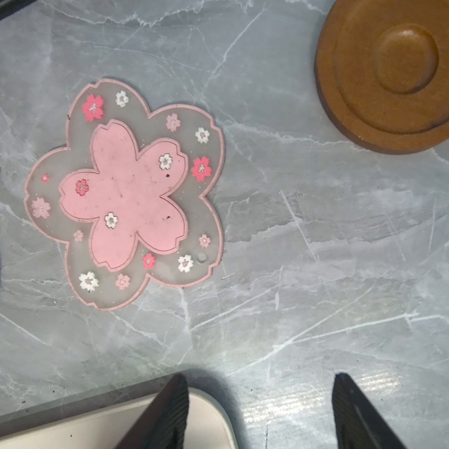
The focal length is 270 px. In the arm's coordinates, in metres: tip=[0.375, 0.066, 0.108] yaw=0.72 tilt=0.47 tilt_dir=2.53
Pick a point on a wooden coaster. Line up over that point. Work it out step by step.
Wooden coaster: at (409, 61)
Where the gripper would land: (272, 309)
Offset right in the image ≈ 0.087 m
Offset up in the image ≈ 0.152 m
Image right, in the arm's axes = (cos(yaw), sin(yaw)) = (cos(0.72), sin(0.72)) = (0.752, 0.659)
Image up, in the arm's axes = (-sin(yaw), cos(yaw)) = (-0.659, 0.752)
Move = offset right × image right + offset up × image up = 0.087 × (0.752, 0.659) + 0.152 × (-0.659, 0.752) = (-0.035, 0.172) m
Goal = tip + move = (0.375, 0.066) + (-0.035, 0.172) = (0.340, 0.238) m
Length of the move = √((-0.035)² + 0.172²) = 0.176 m
Lined up already (within 0.02 m)? 0.176 ≥ 0.02, so no
